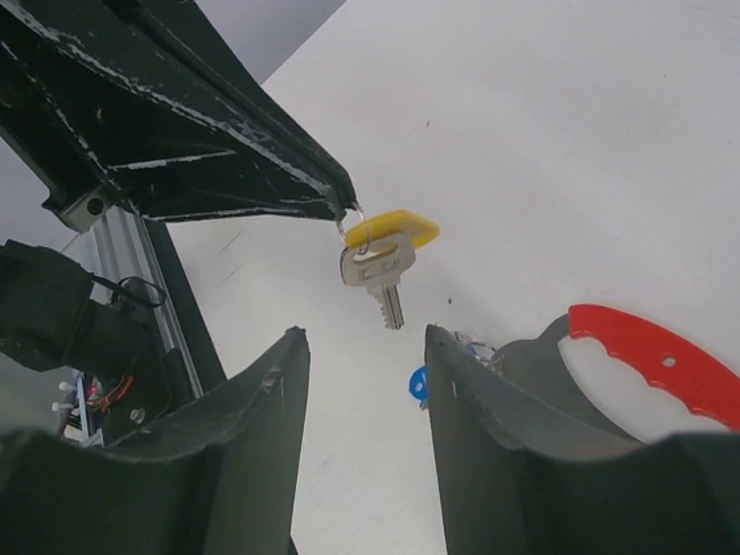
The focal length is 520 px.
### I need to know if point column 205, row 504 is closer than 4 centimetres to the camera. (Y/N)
N

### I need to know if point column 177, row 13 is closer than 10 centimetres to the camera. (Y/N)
N

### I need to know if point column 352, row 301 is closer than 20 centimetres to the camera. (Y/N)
N

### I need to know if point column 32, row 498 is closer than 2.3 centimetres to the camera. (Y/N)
N

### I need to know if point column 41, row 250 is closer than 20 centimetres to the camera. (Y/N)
N

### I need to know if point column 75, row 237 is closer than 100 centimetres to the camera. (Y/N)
Y

